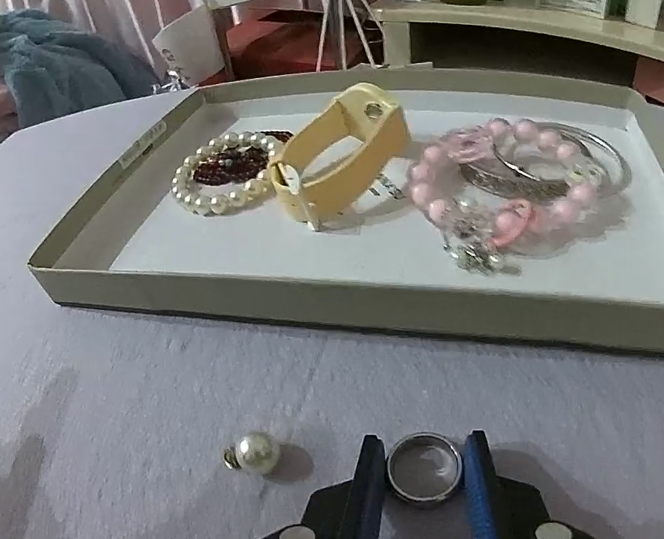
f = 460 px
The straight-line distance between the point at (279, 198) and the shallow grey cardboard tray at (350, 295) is 8.4 centimetres.
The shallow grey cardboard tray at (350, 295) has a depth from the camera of 14.4 centimetres.
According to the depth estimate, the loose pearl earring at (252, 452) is 12.6 centimetres from the camera.
